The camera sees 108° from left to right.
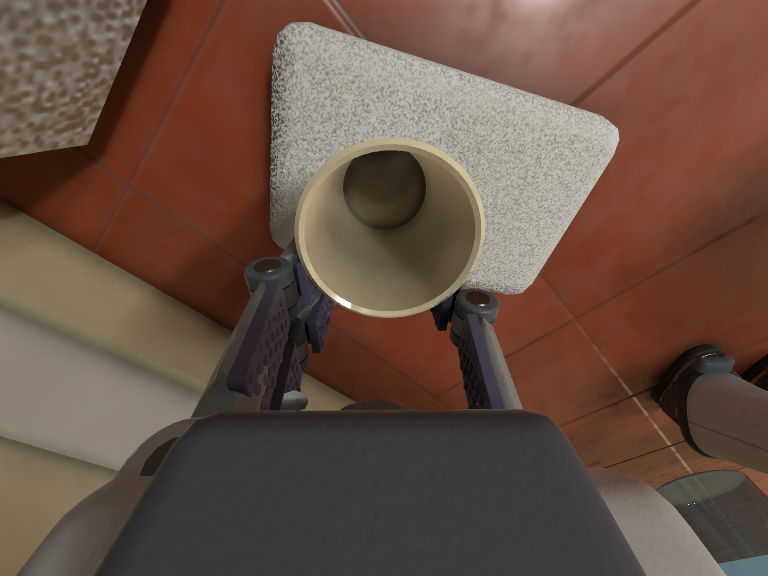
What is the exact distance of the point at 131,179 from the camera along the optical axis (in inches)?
13.20

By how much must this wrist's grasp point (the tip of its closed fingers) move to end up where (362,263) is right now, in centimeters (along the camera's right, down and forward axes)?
(-0.7, -0.5, -0.6)

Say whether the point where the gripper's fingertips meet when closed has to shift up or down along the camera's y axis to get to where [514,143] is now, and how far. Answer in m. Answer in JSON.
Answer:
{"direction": "up", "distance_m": 0.132}

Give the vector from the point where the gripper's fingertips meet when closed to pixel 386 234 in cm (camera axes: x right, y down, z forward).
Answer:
(0.4, -2.3, 2.4)

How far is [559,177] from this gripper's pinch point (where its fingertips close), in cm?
26.1

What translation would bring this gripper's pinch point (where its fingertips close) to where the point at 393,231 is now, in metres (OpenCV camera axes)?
(0.008, -0.025, 0.026)

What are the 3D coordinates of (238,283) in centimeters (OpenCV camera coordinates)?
(-21.8, -0.7, 42.0)

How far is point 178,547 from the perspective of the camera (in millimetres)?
15

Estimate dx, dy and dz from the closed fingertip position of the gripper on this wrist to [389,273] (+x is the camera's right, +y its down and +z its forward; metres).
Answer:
(0.005, 0.000, -0.008)

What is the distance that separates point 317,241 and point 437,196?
0.06 meters

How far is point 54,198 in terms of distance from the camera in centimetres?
34.6

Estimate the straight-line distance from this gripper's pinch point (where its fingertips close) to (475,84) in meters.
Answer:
0.23

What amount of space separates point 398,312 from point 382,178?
79 millimetres

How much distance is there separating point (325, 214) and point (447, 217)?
5.0cm

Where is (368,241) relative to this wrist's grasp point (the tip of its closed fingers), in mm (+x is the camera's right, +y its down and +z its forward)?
(-5, -18, 13)

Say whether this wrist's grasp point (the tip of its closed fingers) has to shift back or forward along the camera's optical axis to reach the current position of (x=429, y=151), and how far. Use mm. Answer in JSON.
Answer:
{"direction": "back", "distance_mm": 58}

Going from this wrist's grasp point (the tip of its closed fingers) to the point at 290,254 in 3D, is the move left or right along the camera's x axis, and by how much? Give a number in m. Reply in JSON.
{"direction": "left", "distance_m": 0.030}

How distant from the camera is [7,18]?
0.15 metres

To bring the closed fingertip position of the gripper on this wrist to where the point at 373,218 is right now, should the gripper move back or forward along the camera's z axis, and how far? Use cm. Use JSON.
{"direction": "forward", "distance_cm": 2.5}

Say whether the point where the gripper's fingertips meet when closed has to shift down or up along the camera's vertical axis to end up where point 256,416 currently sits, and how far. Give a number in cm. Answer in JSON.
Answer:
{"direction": "down", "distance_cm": 1.7}
